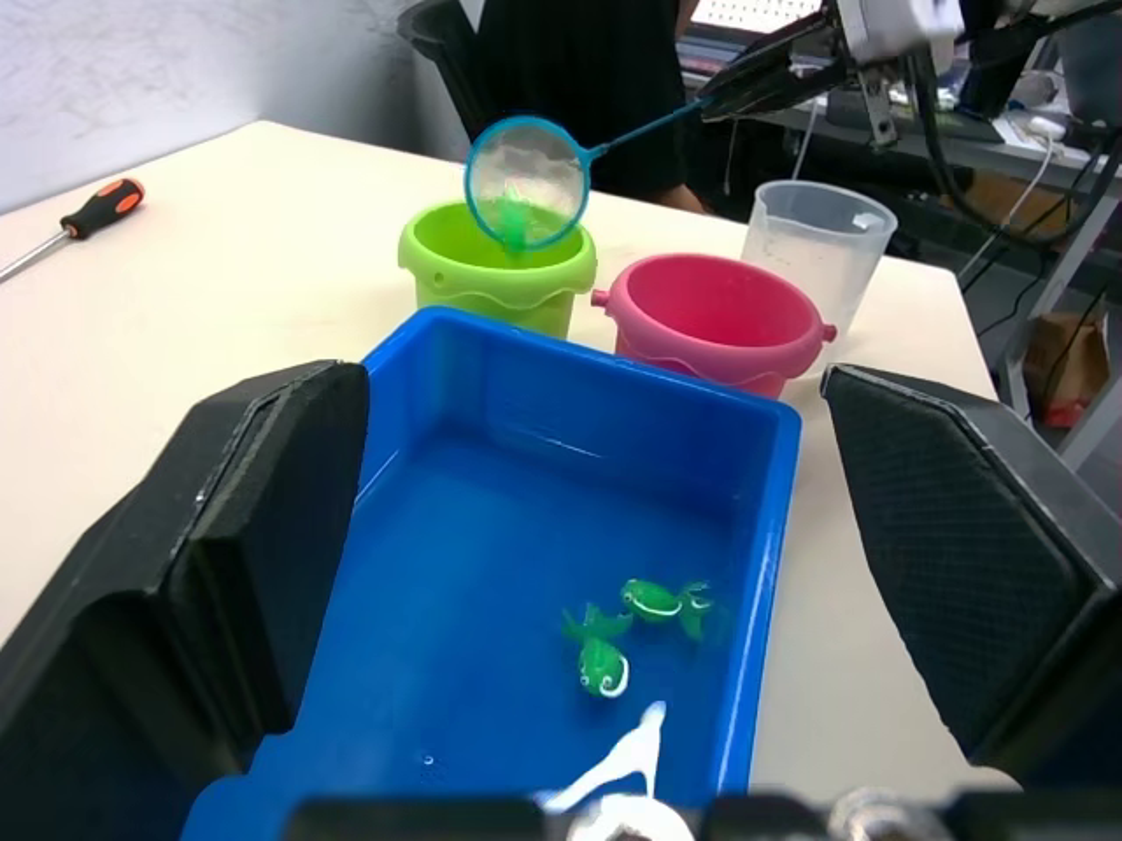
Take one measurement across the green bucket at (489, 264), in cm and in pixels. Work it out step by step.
Physical size ≈ 11.1 cm
Opposite edges: (400, 245), (591, 286)
Size in pixels = √((591 - 400)² + (286 - 245)²) = 195 px
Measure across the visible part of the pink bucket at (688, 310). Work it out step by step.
Physical size ≈ 11.9 cm
Opposite edges: (610, 289), (821, 348)
Size in pixels = √((821 - 610)² + (348 - 289)²) = 219 px
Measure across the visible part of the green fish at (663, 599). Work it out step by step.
Physical size ≈ 3.7 cm
Opposite edges: (622, 587), (706, 613)
Size in pixels = √((706 - 622)² + (613 - 587)²) = 88 px
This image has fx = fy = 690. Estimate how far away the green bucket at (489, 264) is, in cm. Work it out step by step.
Depth = focal length × physical size / size in pixels = 690 × 11.1 / 195 = 39.3 cm
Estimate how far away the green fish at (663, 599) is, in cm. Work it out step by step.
Depth = focal length × physical size / size in pixels = 690 × 3.7 / 88 = 29.0 cm
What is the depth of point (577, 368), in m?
0.34
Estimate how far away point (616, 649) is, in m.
0.28
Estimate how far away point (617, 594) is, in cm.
30.0
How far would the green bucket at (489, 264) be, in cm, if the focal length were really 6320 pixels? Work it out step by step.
Depth = focal length × physical size / size in pixels = 6320 × 11.1 / 195 = 359.8 cm
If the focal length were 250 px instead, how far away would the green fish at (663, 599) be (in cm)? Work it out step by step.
Depth = focal length × physical size / size in pixels = 250 × 3.7 / 88 = 10.5 cm
